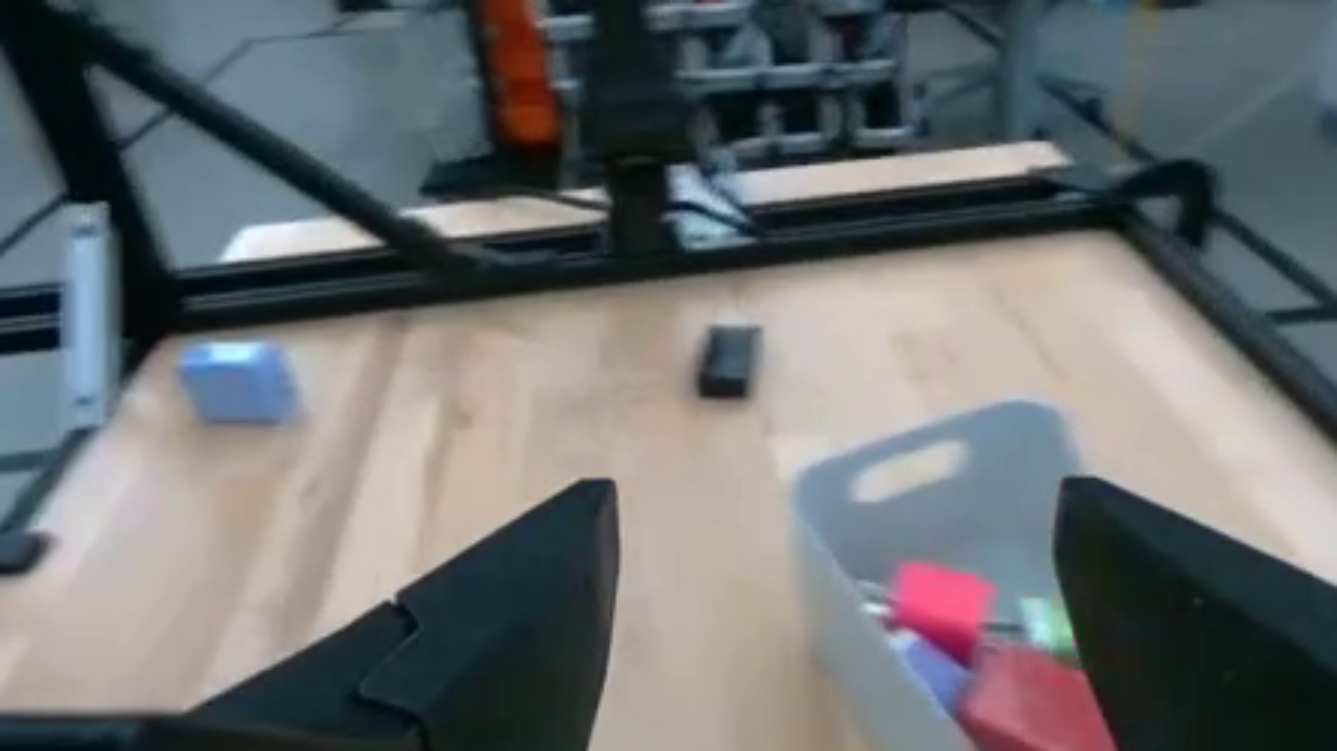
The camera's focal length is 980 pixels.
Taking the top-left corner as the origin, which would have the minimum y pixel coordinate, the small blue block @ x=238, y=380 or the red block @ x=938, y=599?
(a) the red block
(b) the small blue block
b

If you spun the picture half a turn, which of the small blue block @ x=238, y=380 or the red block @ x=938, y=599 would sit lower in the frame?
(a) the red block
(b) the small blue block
b

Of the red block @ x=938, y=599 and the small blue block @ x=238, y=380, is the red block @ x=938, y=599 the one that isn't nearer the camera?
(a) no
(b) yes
a

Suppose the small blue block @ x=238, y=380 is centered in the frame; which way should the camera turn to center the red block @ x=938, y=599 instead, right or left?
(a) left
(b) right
b

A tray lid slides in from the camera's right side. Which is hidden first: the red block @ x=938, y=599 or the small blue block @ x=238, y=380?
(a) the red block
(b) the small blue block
a

